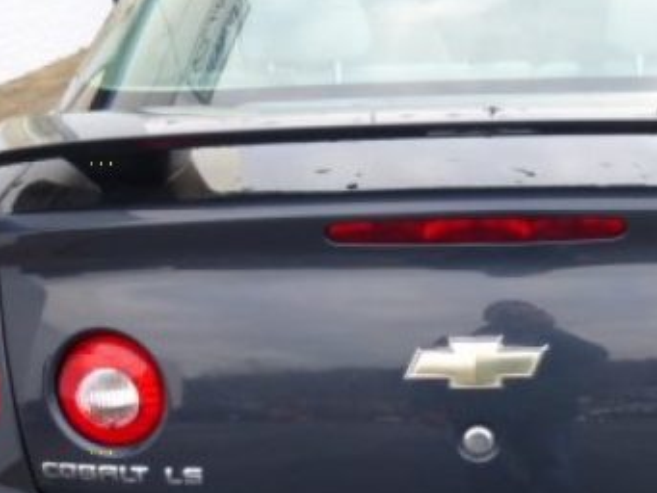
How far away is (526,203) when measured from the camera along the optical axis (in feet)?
5.51

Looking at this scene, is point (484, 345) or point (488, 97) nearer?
point (484, 345)

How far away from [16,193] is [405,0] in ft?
3.15

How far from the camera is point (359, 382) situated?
169cm

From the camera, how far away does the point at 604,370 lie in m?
1.64

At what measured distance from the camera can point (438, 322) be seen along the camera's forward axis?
1.67m

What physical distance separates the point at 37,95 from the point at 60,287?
7.72 m

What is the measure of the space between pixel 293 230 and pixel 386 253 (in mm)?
129

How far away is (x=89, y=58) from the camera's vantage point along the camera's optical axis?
2.77 metres

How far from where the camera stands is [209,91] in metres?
2.39

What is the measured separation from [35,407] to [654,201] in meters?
0.91

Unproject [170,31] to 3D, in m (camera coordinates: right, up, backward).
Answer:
(-0.31, 0.43, -2.67)

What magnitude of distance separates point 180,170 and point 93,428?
0.39 metres

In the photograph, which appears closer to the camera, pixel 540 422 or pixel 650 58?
pixel 540 422

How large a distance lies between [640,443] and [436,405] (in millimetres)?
280

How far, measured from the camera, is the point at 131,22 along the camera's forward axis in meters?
2.78

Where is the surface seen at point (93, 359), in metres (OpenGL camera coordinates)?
(-0.32, -0.16, -1.79)

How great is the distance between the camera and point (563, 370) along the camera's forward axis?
164 centimetres

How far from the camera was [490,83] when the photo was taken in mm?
2259

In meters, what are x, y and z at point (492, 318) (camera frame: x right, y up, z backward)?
(0.22, -0.09, -1.66)
